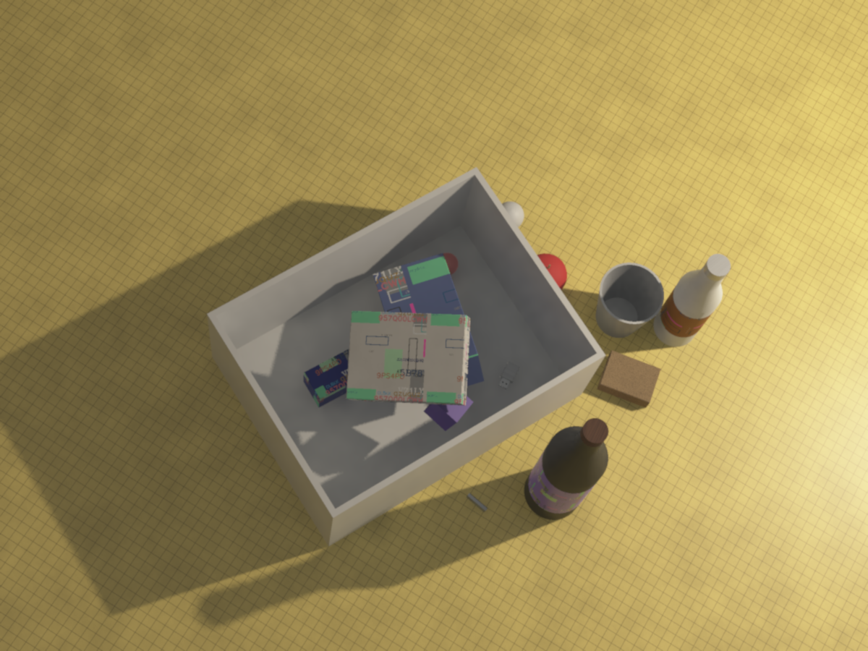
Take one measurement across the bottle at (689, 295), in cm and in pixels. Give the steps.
Real span: about 5.7 cm
Opposite edges: (676, 286), (712, 312)
Apparent span = sqrt((712 - 676)^2 + (312 - 286)^2) = 44 px
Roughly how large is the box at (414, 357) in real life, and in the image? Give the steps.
Real span: about 14.8 cm
Opposite edges: (349, 354), (467, 360)
Apparent span = sqrt((467 - 349)^2 + (360 - 354)^2) = 118 px
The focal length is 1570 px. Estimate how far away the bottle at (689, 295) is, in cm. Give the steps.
Depth = focal length * real span / apparent span = 1570 * 5.7 / 44 = 203.4 cm
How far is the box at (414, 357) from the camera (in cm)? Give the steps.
Depth = focal length * real span / apparent span = 1570 * 14.8 / 118 = 196.9 cm
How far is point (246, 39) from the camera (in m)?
2.261
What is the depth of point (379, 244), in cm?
206.2
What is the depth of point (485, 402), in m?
2.109
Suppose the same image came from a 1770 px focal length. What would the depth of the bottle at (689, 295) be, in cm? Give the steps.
Depth = focal length * real span / apparent span = 1770 * 5.7 / 44 = 229.3 cm
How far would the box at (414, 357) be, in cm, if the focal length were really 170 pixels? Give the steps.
Depth = focal length * real span / apparent span = 170 * 14.8 / 118 = 21.3 cm
